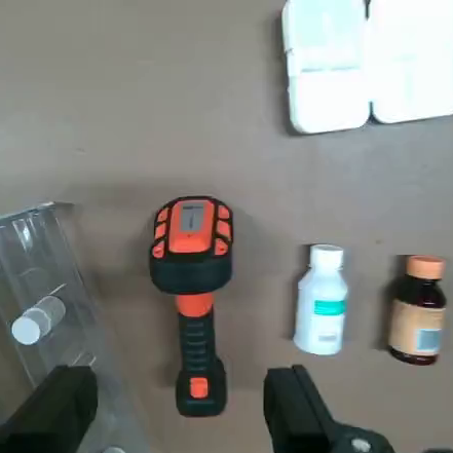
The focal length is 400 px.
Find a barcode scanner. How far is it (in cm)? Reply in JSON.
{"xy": [190, 298], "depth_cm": 32.7}
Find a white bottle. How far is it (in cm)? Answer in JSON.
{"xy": [322, 300], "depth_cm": 36.5}
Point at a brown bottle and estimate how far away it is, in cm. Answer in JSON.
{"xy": [415, 311], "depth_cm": 36.5}
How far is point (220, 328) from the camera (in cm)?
42.1
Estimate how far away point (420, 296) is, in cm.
36.6
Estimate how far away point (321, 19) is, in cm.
32.0
